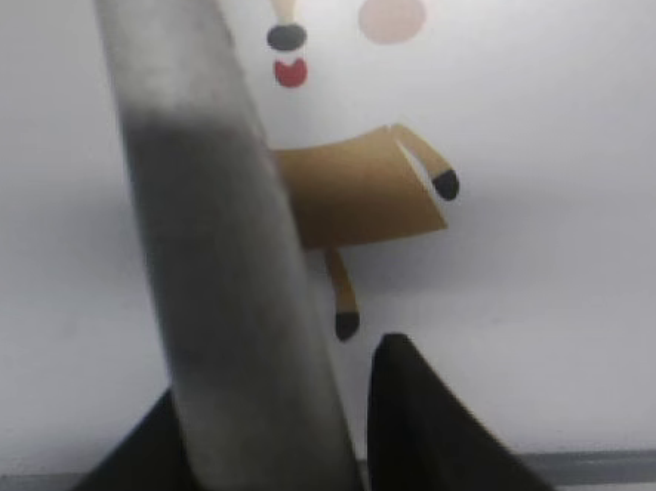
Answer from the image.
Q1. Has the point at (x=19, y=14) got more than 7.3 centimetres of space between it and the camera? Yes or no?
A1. Yes

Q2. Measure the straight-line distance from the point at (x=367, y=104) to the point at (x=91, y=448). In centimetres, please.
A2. 10.9 centimetres

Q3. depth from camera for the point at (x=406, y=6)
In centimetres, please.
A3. 14.7 centimetres

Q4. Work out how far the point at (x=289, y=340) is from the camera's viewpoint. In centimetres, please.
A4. 8.7 centimetres

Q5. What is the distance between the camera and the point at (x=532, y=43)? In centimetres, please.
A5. 14.7 centimetres

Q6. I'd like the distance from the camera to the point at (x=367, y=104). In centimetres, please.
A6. 15.3 centimetres

